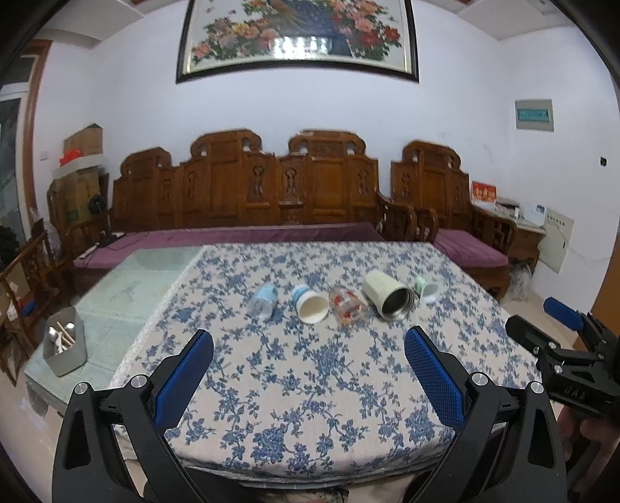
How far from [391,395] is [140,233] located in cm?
186.8

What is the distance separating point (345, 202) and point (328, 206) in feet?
0.40

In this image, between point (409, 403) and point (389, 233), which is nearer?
point (409, 403)

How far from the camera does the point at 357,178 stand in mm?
1542

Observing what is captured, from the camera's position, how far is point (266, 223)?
157.5cm

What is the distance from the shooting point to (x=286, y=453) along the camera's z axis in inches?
10.04

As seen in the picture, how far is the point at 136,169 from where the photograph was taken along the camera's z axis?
1426 mm

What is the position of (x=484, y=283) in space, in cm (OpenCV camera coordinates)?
(106.5, 12.5, 116.4)

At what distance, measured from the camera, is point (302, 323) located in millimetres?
526

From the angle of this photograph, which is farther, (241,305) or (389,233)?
(389,233)

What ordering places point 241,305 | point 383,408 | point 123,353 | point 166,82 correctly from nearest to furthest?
point 383,408 → point 123,353 → point 241,305 → point 166,82

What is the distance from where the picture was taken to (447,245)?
1.22m

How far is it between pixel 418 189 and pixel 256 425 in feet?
5.66

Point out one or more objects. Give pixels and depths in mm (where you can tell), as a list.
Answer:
- cream steel-lined tumbler (389, 295)
- blue-flowered tablecloth (310, 387): 368 mm
- white paper cup (310, 304): 517 mm
- green glass tabletop (128, 286)
- small green-white cup (426, 289): 581 mm
- red-flowered glass (347, 306)

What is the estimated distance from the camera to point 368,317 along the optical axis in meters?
0.55

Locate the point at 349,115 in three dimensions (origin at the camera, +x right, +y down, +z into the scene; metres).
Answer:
(0.279, -1.029, 1.417)

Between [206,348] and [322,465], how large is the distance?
0.28 meters

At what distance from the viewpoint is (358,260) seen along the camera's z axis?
831mm
